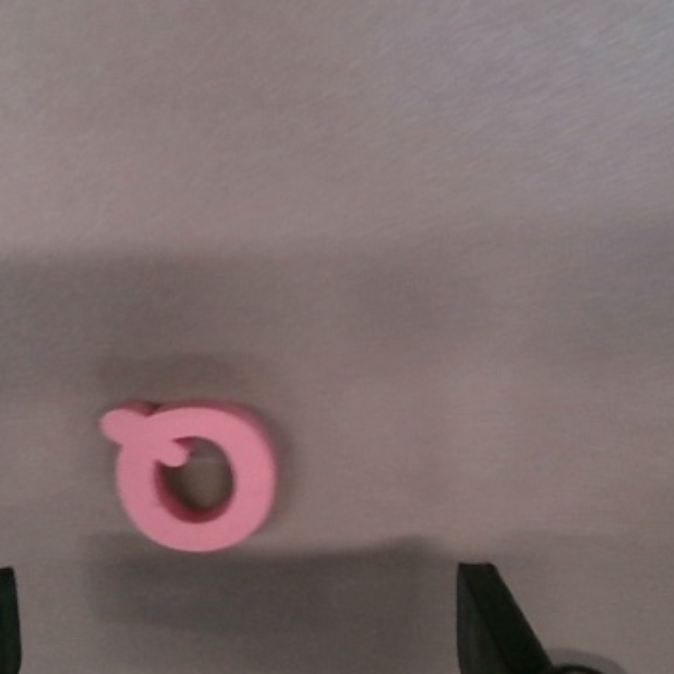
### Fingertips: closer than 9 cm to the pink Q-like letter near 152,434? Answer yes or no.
Yes

